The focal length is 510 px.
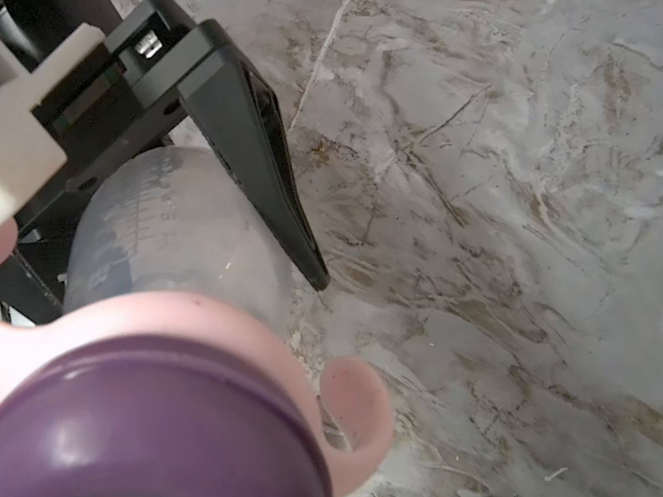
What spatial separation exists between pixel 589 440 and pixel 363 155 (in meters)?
0.26

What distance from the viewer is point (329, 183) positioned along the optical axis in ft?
1.51

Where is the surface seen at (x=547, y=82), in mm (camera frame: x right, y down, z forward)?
(189, -142, 512)

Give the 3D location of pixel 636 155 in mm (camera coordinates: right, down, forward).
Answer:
(247, -74, 490)

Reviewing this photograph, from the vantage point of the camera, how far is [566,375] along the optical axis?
42.1cm

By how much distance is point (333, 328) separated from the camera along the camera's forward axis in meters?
0.42

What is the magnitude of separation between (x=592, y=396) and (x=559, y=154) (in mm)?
188

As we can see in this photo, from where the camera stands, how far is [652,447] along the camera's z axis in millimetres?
409

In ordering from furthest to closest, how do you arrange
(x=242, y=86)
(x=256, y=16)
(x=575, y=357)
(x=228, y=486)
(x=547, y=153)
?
1. (x=256, y=16)
2. (x=547, y=153)
3. (x=575, y=357)
4. (x=242, y=86)
5. (x=228, y=486)

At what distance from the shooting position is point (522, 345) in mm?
426

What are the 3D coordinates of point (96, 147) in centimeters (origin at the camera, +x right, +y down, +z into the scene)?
(-7.4, -3.0, 14.6)

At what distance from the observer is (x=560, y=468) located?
39.8 centimetres

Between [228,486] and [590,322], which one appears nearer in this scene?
[228,486]

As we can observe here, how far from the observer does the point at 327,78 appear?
1.641ft

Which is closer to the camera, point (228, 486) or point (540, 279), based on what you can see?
point (228, 486)

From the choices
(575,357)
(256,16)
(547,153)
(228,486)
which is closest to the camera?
(228,486)

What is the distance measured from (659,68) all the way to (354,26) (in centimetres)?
27.3

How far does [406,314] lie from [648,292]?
0.593ft

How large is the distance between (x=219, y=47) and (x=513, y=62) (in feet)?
1.42

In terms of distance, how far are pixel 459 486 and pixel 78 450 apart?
36.4 centimetres

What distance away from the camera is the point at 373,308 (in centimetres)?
42.6

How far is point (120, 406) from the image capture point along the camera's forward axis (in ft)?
0.23

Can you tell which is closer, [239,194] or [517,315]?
[239,194]
